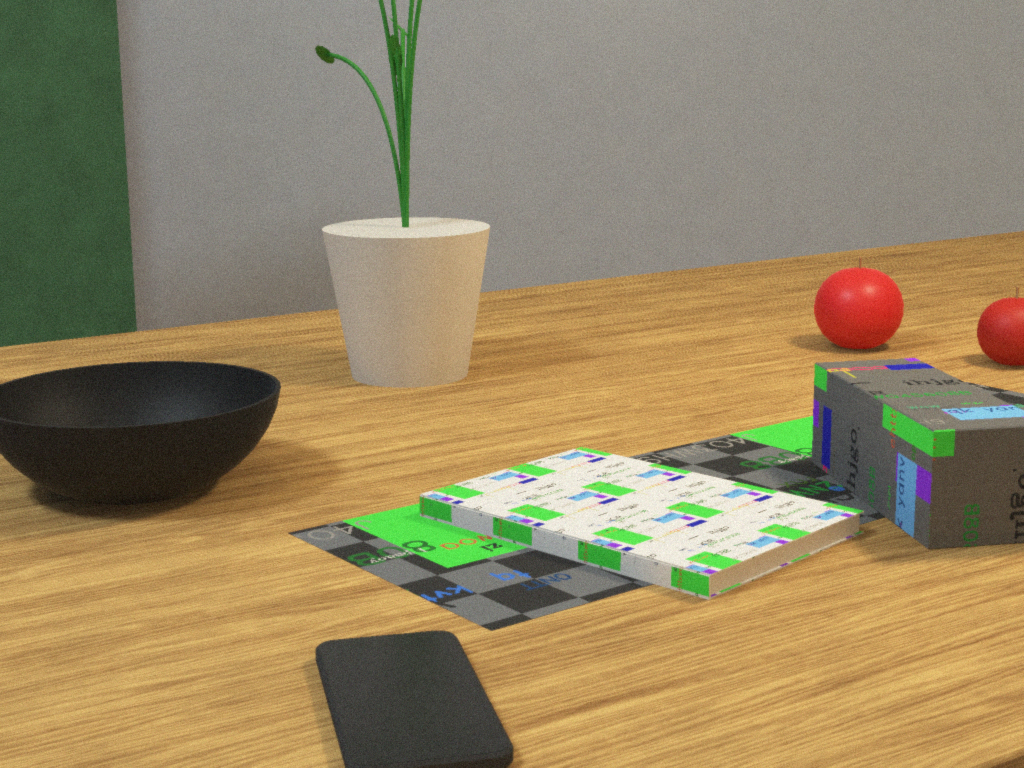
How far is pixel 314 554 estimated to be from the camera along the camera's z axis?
0.940 meters

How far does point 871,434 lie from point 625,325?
2.110ft

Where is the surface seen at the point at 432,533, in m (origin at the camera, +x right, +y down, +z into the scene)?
(-0.048, 0.091, 0.975)

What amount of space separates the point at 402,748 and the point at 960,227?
3457 mm

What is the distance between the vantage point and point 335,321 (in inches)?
66.03

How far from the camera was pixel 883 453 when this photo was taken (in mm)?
994

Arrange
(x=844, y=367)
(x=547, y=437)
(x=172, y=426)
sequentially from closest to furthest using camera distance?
(x=172, y=426), (x=844, y=367), (x=547, y=437)

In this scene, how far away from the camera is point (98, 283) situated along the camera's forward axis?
248.7 centimetres

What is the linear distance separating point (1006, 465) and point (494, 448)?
382 mm

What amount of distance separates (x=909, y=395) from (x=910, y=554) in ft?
0.398

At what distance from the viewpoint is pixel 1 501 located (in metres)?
1.051

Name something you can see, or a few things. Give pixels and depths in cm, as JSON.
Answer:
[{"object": "book", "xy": [644, 519], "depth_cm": 95.2}, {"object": "box", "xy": [922, 450], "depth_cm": 93.6}]

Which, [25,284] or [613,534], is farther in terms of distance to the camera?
[25,284]

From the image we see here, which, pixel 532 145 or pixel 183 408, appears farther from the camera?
pixel 532 145

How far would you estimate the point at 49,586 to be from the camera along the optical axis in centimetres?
89.0

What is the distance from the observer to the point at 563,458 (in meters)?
1.087

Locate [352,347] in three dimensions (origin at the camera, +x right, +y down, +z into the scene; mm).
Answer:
(-137, -31, 1382)

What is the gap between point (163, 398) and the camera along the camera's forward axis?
1159 millimetres
